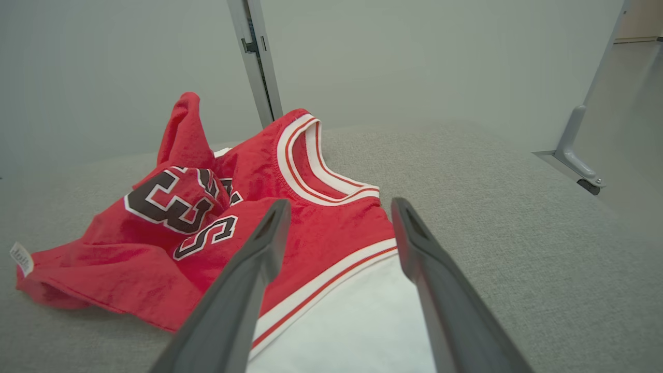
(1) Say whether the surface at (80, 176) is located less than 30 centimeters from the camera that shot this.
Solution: no
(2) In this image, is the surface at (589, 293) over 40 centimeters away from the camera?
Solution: no
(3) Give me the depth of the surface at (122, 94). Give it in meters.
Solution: 0.718 meters
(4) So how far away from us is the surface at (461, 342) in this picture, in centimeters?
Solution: 5.7 centimeters
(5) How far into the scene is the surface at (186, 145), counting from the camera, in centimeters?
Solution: 25.0 centimeters
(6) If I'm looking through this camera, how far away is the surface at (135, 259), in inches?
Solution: 7.3 inches
